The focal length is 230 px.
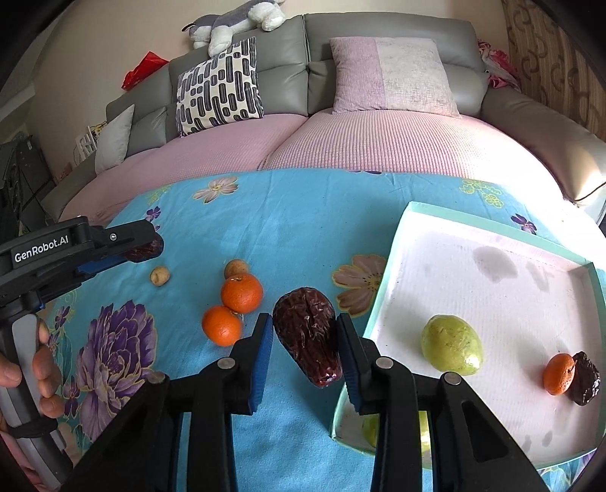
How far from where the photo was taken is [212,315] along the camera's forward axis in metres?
0.18

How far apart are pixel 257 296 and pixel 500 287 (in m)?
0.24

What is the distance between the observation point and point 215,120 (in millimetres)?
714

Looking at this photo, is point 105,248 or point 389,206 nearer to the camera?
point 105,248

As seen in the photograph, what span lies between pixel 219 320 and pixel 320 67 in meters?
0.97

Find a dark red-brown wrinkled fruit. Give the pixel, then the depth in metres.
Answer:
(309, 341), 0.110 metres

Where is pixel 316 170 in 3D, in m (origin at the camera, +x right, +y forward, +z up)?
(0.024, 0.353, 0.143)

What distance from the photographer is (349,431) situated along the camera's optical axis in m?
0.12

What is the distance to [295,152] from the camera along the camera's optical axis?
45.1cm

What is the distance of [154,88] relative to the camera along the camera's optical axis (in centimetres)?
87.4

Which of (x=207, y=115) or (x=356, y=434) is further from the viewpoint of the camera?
(x=207, y=115)

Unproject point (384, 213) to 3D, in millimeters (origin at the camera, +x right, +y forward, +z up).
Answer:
(100, 265, 57)

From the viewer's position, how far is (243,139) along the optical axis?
1.898ft

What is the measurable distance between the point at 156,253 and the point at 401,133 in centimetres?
49.9

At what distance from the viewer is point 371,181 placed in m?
0.31

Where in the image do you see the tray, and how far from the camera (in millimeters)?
[492,225], 187 millimeters

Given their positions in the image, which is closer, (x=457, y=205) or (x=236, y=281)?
(x=236, y=281)

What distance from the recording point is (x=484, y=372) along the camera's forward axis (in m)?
0.12

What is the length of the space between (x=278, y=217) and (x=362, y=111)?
0.51 meters

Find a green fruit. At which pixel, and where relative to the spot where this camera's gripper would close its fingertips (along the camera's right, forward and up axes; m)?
(453,345), offset (0.095, -0.011, -0.018)
